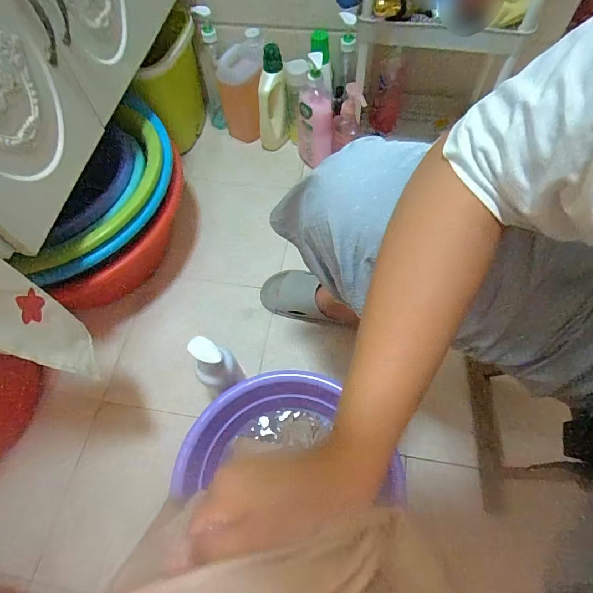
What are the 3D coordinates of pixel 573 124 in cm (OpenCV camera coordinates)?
(14.3, -8.8, 19.8)

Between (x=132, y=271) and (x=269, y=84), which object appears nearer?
(x=132, y=271)

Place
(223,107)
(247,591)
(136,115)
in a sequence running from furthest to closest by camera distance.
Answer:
(223,107) → (136,115) → (247,591)

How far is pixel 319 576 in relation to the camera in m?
0.205

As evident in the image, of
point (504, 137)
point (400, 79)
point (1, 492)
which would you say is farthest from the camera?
point (400, 79)

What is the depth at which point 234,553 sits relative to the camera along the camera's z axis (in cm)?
21.7

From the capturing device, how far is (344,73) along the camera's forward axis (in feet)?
2.997

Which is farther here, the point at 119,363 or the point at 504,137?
the point at 119,363

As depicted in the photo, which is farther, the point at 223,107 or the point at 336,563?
the point at 223,107

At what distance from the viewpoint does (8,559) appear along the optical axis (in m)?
0.618

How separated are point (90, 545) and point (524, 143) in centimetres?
84.4

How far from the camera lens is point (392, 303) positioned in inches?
10.43

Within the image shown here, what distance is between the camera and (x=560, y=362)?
0.373m

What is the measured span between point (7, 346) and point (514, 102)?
18.76 inches

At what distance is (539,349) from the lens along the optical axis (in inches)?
14.71

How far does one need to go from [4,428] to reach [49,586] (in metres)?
0.266

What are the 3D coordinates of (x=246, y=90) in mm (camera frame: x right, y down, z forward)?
(-129, -528, 985)

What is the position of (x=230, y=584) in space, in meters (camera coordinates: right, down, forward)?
(-0.035, 0.154, 0.205)

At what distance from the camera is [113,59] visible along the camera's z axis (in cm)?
63.3

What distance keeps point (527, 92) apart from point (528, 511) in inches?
26.12

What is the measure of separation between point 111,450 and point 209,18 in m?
0.945

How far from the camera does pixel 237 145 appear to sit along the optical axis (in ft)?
3.403

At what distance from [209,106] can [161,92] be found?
0.403 ft
